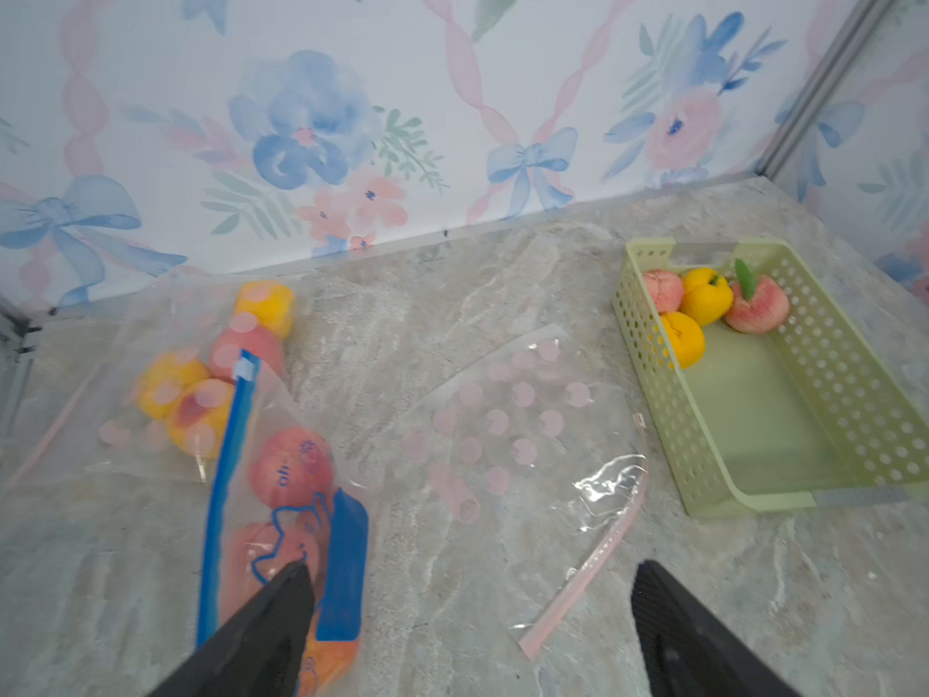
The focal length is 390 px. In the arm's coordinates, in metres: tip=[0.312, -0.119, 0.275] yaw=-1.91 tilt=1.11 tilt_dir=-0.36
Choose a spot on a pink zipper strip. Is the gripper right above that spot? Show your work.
Pink zipper strip: pixel (583, 573)
Spot straight below the gripper: (458, 639)
Offset right in the image: about 0.107 m
Offset up in the image: about 0.044 m
Image right, in the arm's axes = (cos(yaw), sin(yaw)) = (cos(-1.91), sin(-1.91)) = (-0.333, -0.943)
Image up, in the arm's axes = (-sin(yaw), cos(yaw)) = (0.943, -0.333)
Move = offset right * image right + offset up * image up = 0.107 * (-0.333, -0.943) + 0.044 * (0.943, -0.333) = (0.006, -0.116) m
Goal = tip + move = (0.312, -0.119) + (0.006, -0.116) = (0.318, -0.235) m
Distance to move = sqrt(0.006^2 + (-0.116)^2) = 0.116 m
Lined up (within 0.02 m)? 0.116 >= 0.02, so no
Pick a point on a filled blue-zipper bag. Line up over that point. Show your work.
Filled blue-zipper bag: pixel (287, 465)
Spot straight below the gripper: (458, 639)
Offset right in the image: about -0.119 m
Offset up in the image: about 0.086 m
Image right, in the arm's axes = (cos(yaw), sin(yaw)) = (cos(-1.91), sin(-1.91)) = (-0.333, -0.943)
Image up, in the arm's axes = (-sin(yaw), cos(yaw)) = (0.943, -0.333)
Move = offset right * image right + offset up * image up = -0.119 * (-0.333, -0.943) + 0.086 * (0.943, -0.333) = (0.121, 0.084) m
Goal = tip + move = (0.312, -0.119) + (0.121, 0.084) = (0.433, -0.035) m
Distance to move = sqrt(0.121^2 + 0.084^2) = 0.147 m
Lined up already (within 0.02 m)? 0.147 >= 0.02, so no
